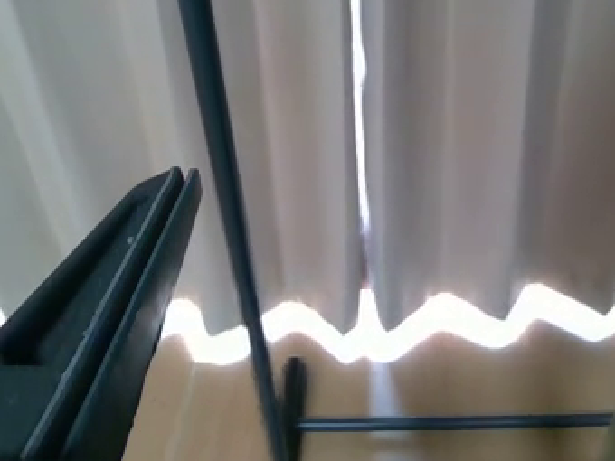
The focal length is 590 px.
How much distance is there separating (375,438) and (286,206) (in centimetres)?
35.5

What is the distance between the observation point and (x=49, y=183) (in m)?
0.89

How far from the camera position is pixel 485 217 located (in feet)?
2.78

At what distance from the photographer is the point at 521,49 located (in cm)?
68.7

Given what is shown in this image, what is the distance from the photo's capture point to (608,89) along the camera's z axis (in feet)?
2.31

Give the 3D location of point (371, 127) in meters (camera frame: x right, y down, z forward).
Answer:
(0.085, -0.138, 0.769)

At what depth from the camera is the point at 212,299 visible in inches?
39.14

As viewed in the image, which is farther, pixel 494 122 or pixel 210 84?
pixel 494 122

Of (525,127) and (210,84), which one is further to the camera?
(525,127)

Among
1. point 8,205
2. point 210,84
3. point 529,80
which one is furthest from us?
point 8,205

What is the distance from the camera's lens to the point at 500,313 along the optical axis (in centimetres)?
94.6

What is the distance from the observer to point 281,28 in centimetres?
70.5

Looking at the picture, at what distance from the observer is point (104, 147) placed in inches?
33.47

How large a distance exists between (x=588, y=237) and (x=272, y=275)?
0.49 meters

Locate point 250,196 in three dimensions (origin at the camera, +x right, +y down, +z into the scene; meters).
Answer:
(-0.080, -0.051, 0.848)

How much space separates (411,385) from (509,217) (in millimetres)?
295

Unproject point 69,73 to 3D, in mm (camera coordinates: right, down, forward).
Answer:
(-305, -204, 781)

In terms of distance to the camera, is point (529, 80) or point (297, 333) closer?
point (529, 80)

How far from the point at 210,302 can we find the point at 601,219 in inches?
24.76

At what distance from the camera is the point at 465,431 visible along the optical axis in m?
0.83

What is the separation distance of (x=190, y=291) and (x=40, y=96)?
0.38 meters

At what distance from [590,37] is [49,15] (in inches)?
25.77

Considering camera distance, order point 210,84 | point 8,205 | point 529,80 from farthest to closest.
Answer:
point 8,205, point 529,80, point 210,84
